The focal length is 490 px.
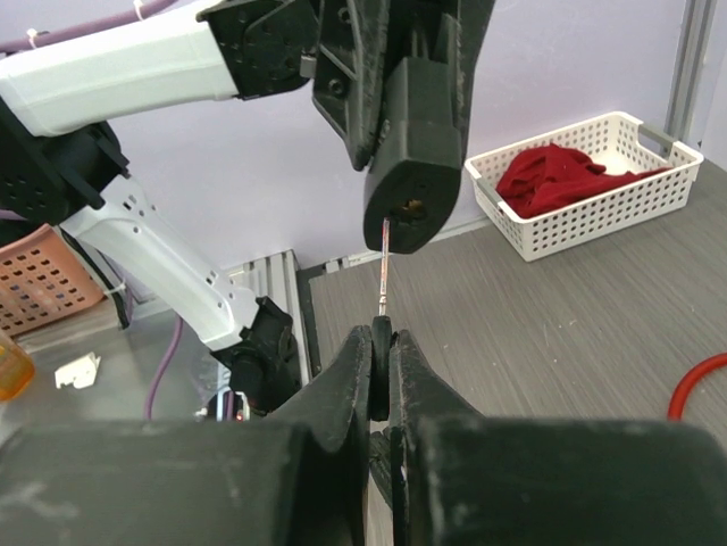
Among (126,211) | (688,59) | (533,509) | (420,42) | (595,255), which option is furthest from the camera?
(688,59)

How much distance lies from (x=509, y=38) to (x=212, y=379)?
65.9 centimetres

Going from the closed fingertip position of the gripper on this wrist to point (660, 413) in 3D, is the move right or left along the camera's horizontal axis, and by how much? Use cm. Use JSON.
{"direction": "right", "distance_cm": 31.3}

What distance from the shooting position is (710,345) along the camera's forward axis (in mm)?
547

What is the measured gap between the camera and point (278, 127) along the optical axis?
74.7cm

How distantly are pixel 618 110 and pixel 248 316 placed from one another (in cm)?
71.9

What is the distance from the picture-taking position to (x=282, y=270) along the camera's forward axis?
855 mm

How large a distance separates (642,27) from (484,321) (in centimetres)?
53.3

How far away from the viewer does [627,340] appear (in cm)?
57.9

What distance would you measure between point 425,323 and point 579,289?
217 millimetres

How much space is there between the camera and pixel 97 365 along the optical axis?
778mm

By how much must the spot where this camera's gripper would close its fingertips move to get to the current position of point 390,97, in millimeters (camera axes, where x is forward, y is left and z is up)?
(21, -4, 81)

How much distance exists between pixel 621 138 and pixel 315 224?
55.1 centimetres

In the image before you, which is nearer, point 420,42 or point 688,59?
point 420,42

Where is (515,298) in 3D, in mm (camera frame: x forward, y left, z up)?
(674, -212, -36)

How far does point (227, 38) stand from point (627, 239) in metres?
0.625

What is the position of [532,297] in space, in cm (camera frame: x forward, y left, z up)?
(66.8, -23.4, -3.4)

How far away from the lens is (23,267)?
2.644 ft

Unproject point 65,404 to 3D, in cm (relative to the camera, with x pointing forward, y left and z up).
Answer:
(73.6, 43.6, -19.2)

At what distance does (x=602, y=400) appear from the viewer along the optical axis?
531mm

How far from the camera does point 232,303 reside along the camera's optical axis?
1.715 feet

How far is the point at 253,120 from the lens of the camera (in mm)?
733

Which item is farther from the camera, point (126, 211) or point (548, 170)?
point (548, 170)

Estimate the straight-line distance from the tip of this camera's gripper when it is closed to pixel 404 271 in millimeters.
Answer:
630

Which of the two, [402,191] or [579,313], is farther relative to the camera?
[579,313]

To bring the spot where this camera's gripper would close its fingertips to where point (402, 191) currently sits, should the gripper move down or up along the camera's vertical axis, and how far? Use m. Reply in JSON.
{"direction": "up", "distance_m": 0.046}

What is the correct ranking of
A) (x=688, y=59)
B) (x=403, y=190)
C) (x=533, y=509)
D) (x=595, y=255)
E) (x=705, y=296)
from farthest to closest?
(x=688, y=59) > (x=595, y=255) > (x=705, y=296) > (x=403, y=190) > (x=533, y=509)
